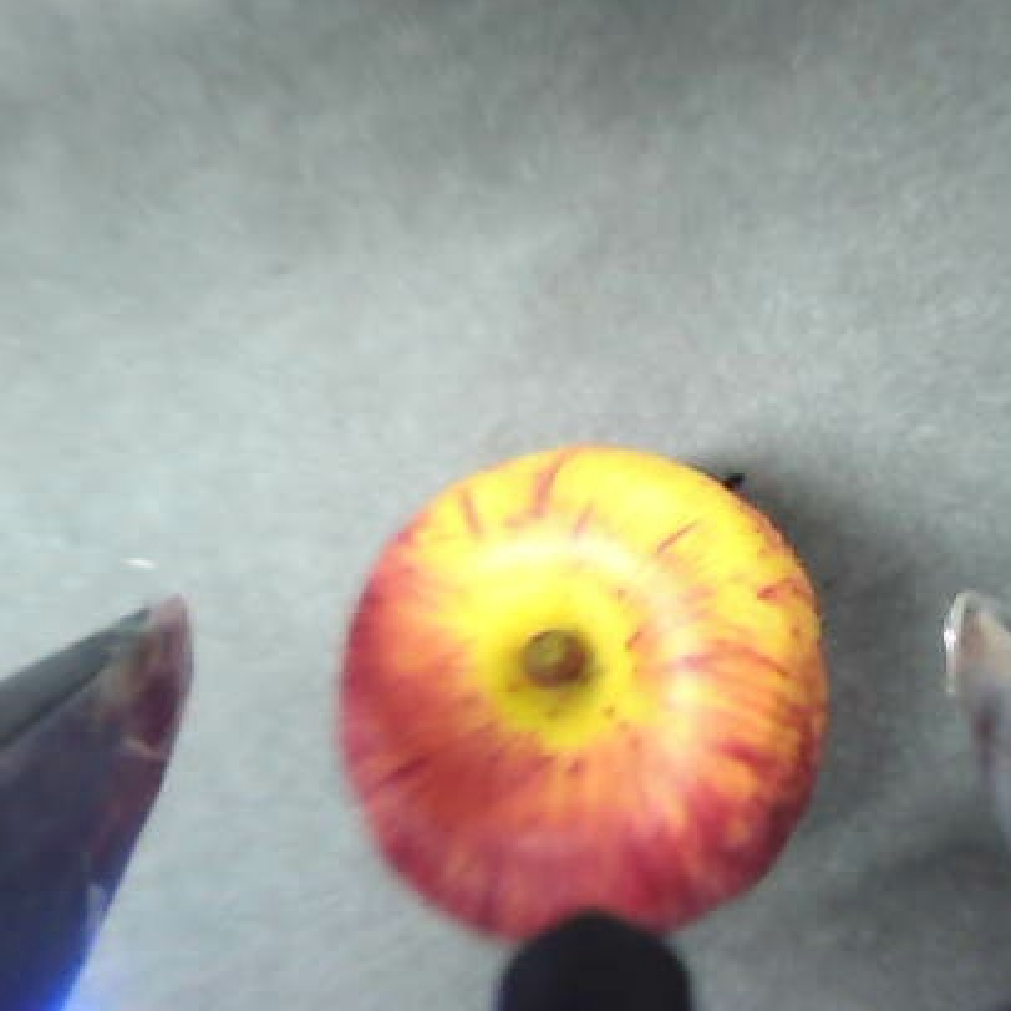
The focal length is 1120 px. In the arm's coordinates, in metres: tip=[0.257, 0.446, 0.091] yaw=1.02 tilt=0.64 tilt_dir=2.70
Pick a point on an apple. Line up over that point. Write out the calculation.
Apple: at (588, 688)
Spot straight below the gripper: (581, 631)
Gap right in the picture ≈ 0.001 m
Gap up in the picture ≈ -0.008 m
Picture right, in the arm's axes = (cos(yaw), sin(yaw)) = (cos(1.02), sin(1.02)) = (0.523, 0.852)
Picture up, in the arm's axes = (-sin(yaw), cos(yaw)) = (-0.852, 0.523)
Move = gap right * picture right + gap up * picture up = 0.001 * (0.523, 0.852) + (-0.008) * (-0.852, 0.523) = (0.007, -0.003) m
Goal = tip + move = (0.257, 0.446) + (0.007, -0.003) = (0.264, 0.443) m
Length of the move = sqrt(0.007^2 + (-0.003)^2) = 0.008 m
Lined up already (within 0.02 m)? 0.008 < 0.02, so yes
